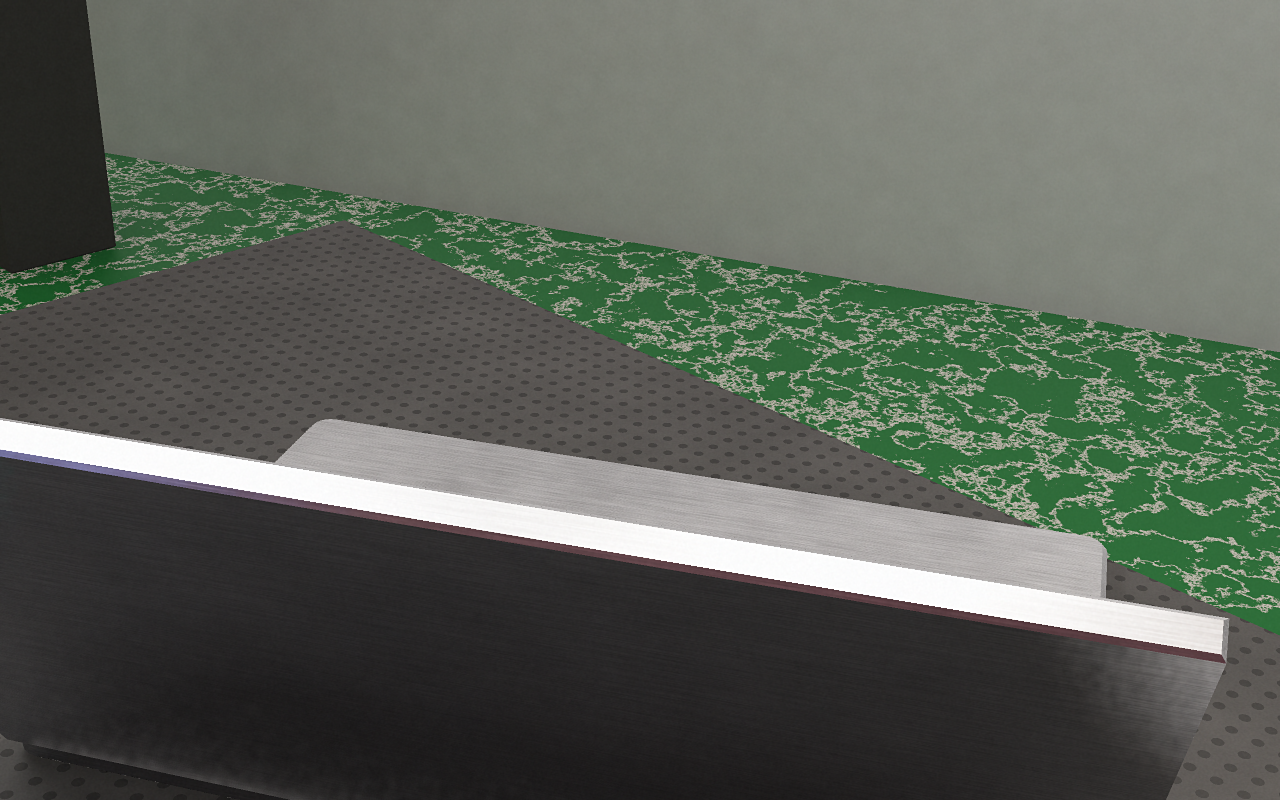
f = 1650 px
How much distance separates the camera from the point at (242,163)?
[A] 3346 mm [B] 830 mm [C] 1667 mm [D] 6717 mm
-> [A]
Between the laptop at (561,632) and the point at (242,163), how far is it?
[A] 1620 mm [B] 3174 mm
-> [B]
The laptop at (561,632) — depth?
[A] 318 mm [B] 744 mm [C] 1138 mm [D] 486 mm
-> [A]
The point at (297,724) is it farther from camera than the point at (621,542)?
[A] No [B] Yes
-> [B]
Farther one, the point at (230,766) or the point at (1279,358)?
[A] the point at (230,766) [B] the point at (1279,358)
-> [B]
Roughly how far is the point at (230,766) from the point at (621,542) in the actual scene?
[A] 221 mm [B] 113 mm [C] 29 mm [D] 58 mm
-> [A]
